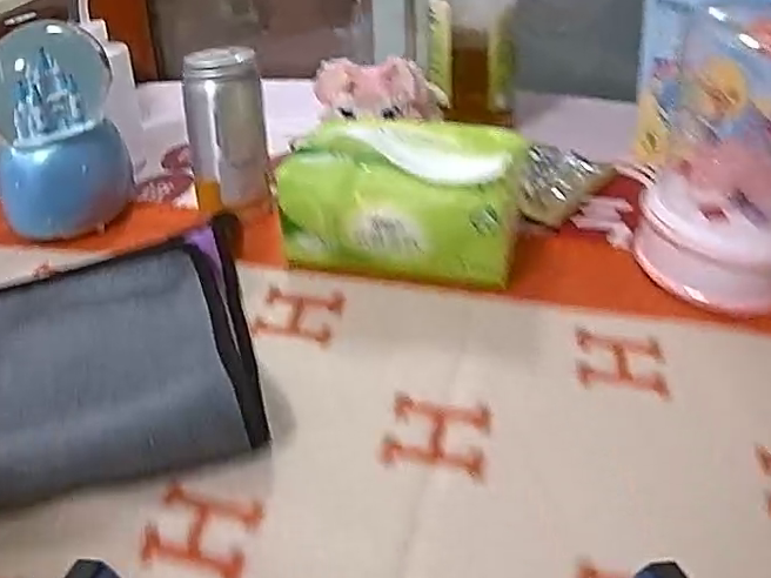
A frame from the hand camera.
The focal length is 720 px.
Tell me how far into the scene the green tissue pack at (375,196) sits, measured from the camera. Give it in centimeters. 38.6
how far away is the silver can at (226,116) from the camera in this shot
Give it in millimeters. 435
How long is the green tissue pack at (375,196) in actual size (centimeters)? 13.7
